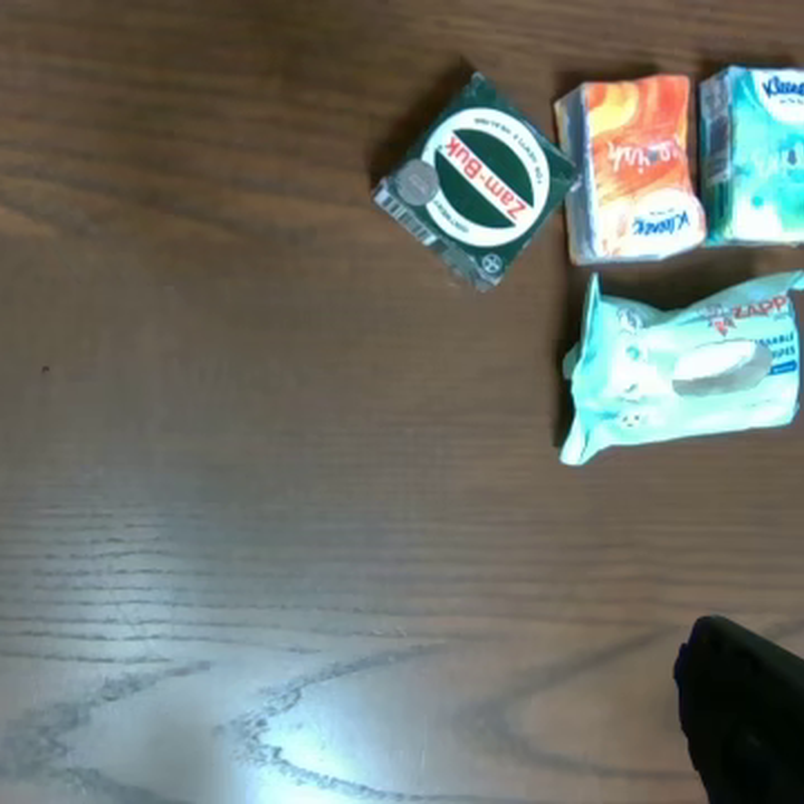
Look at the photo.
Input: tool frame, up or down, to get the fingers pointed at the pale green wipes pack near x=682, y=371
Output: Down
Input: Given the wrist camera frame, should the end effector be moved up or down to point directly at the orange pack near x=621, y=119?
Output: Up
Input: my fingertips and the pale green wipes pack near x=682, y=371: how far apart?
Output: 25.9 centimeters
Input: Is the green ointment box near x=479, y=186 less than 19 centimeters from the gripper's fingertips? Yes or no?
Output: No
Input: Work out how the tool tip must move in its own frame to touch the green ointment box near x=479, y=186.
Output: 6.4 centimeters to the right, 2.1 centimeters up, 23.3 centimeters forward
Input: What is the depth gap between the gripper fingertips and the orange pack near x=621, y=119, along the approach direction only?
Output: 24.8 centimeters
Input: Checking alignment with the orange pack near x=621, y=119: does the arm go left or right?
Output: Right
